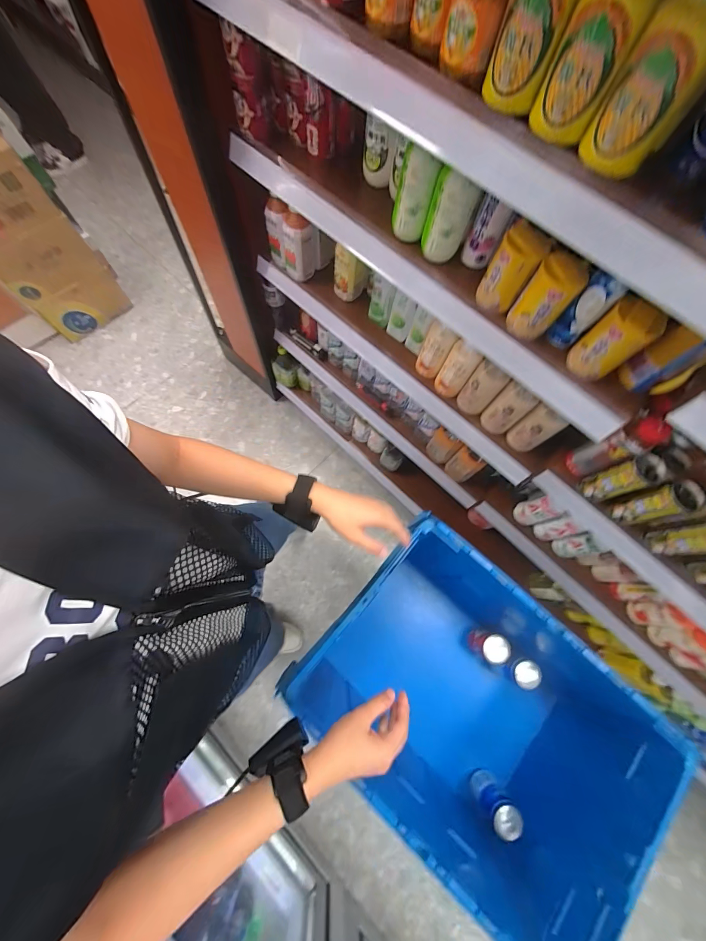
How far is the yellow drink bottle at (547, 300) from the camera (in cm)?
48.0
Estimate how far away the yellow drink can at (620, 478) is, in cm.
59.2
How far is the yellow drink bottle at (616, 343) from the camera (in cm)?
45.7
